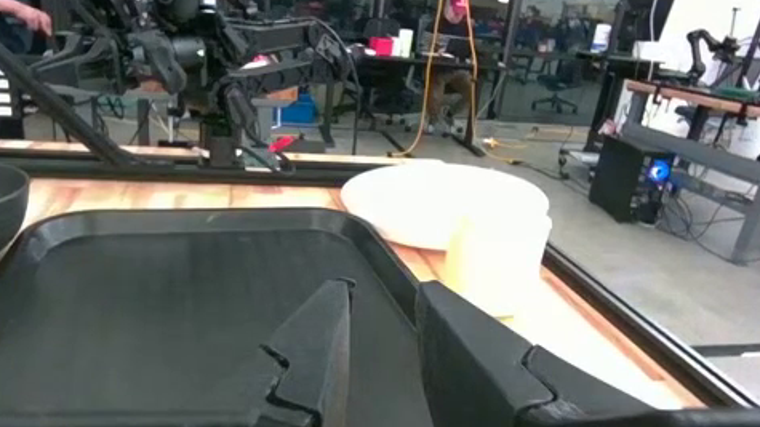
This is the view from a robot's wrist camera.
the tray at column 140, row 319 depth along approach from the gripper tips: 0.261 metres
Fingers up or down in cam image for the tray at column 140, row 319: Down
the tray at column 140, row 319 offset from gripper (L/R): Left by 0.172 metres
